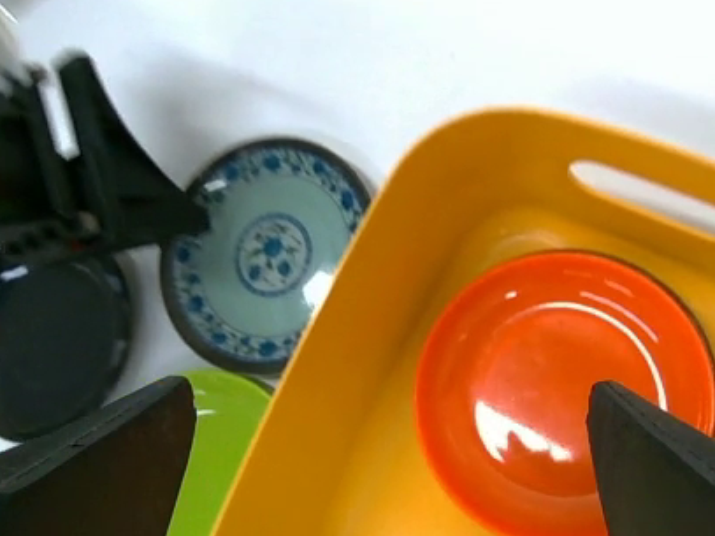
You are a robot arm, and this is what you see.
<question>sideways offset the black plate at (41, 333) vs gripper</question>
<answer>Maybe 25.4 cm to the left.</answer>
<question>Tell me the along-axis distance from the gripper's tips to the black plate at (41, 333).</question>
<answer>Close to 20.8 cm.</answer>
